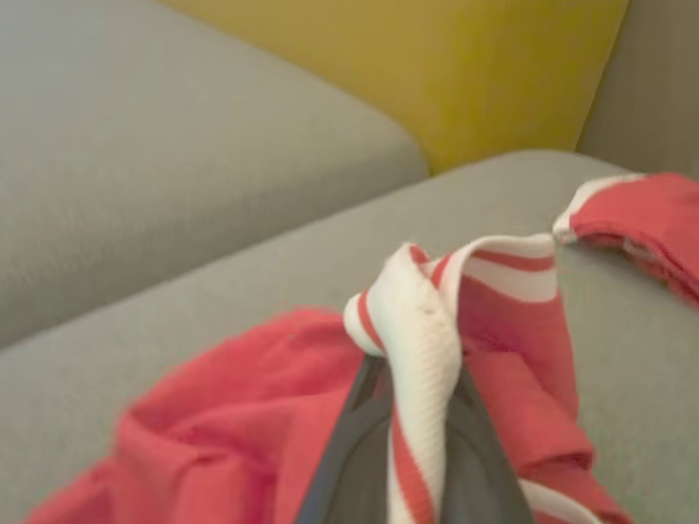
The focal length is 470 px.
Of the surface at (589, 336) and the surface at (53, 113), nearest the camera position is the surface at (589, 336).
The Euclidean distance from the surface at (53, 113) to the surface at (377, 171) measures 346 millimetres.
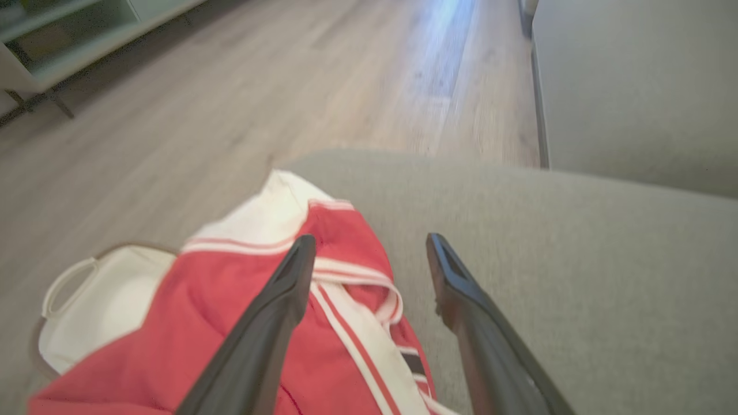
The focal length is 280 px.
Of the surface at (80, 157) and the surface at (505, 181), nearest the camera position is the surface at (505, 181).
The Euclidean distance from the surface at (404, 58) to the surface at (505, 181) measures 1201 millimetres.
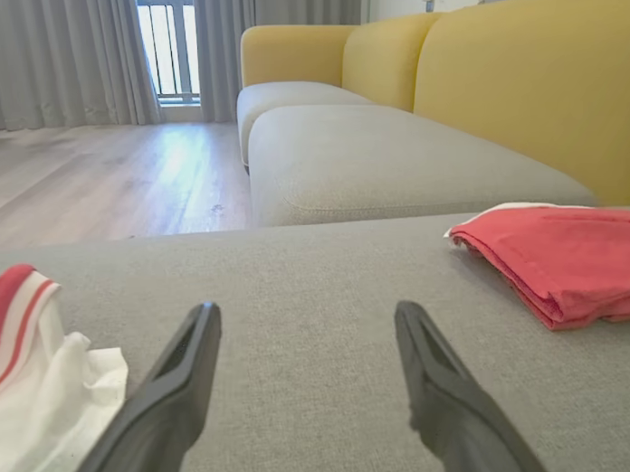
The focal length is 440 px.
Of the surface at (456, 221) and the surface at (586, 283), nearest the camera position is the surface at (586, 283).
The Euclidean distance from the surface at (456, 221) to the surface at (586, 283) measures 212 millimetres.
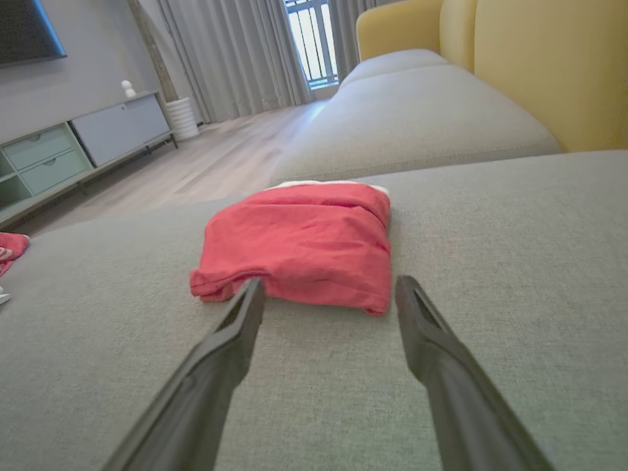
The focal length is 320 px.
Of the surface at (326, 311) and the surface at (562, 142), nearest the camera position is the surface at (326, 311).
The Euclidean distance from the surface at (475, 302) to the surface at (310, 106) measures 3548 millimetres.
